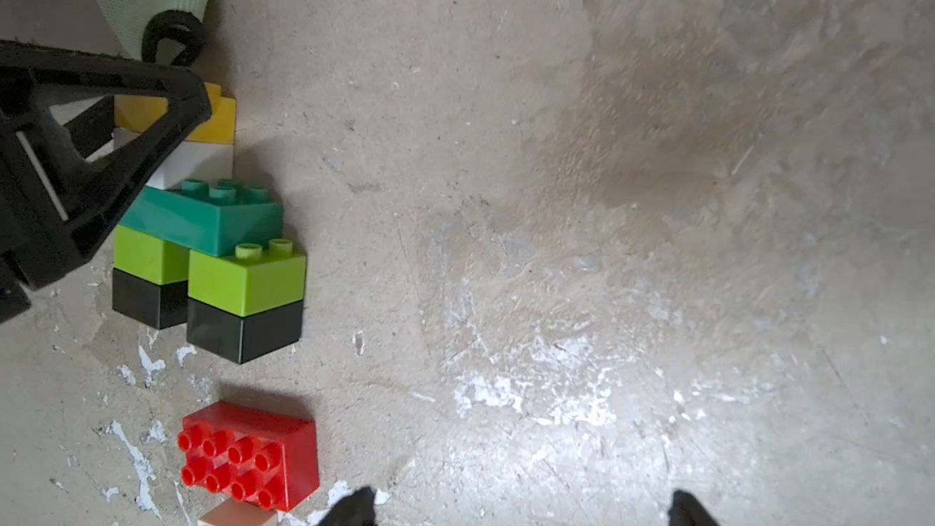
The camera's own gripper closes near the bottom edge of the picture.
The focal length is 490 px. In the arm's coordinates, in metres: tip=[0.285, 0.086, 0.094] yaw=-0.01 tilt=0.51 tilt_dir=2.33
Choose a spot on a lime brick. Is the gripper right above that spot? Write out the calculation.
Lime brick: at (250, 281)
Where the gripper would land: (601, 371)
Offset right in the image ≈ -0.133 m
Offset up in the image ≈ 0.026 m
Image right, in the arm's axes = (cos(yaw), sin(yaw)) = (cos(-0.01), sin(-0.01)) = (1.000, -0.010)
Image up, in the arm's axes = (-sin(yaw), cos(yaw)) = (0.010, 1.000)
Move = offset right · image right + offset up · image up = -0.133 · (1.000, -0.010) + 0.026 · (0.010, 1.000) = (-0.133, 0.027) m
New position = tip + move = (0.285, 0.086) + (-0.133, 0.027) = (0.152, 0.113) m
Distance to move = √((-0.133)² + 0.027²) = 0.136 m
Lined up (within 0.02 m)? 0.136 ≥ 0.02, so no
